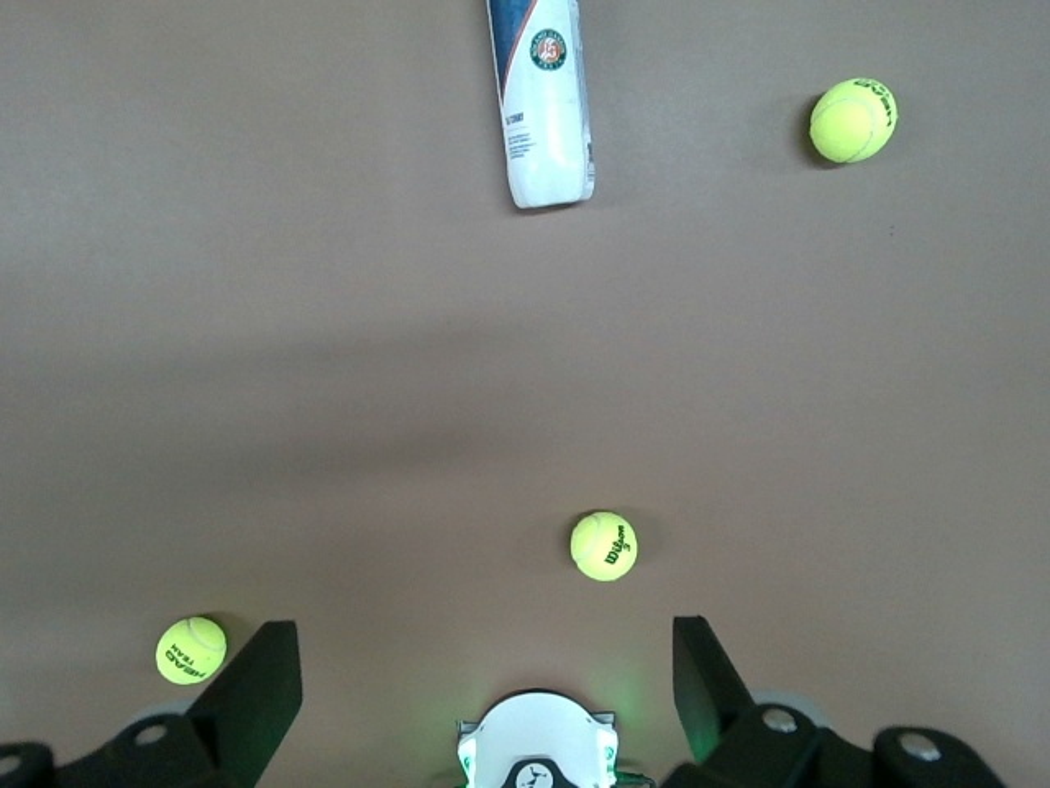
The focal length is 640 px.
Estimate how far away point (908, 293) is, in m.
0.62
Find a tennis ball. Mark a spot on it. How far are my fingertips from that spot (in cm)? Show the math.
Where the fingertips would meet: at (486, 627), depth ≈ 16.4 cm
Tennis ball: at (855, 115), depth ≈ 52.4 cm
Forward = object depth - fingertip depth = 52.4 - 16.4 = 36.0 cm
Right of the fingertips ≈ 28.3 cm
Down from the fingertips ≈ -29.3 cm
Straight-line distance = √(forward² + right² + down²) = √(36.0² + 28.3² + (-29.3)²) = 54.4 cm
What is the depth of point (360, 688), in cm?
74.1
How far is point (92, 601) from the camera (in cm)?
71.0
